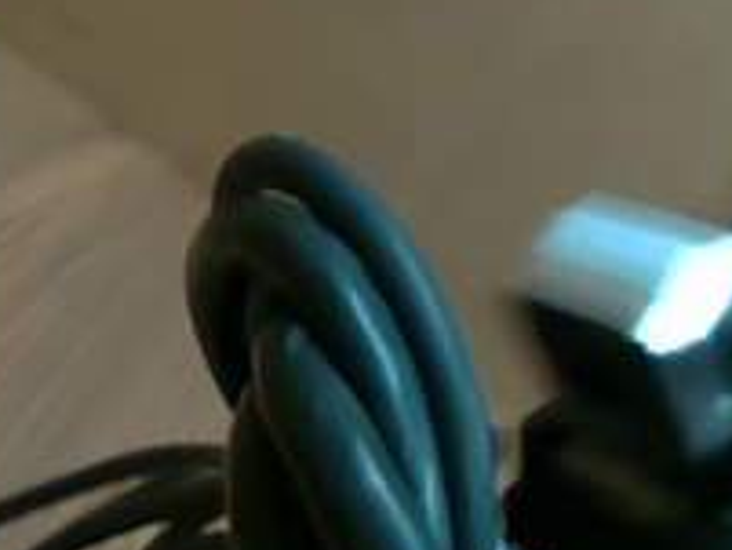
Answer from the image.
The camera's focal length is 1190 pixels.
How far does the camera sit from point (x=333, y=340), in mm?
83 millimetres.

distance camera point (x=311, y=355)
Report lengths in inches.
3.2 inches.

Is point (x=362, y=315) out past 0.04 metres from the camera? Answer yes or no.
Yes.

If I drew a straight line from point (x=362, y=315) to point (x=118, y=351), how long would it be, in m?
0.670 metres.

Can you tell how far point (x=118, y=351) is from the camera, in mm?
735 millimetres.

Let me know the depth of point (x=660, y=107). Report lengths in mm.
860 millimetres.

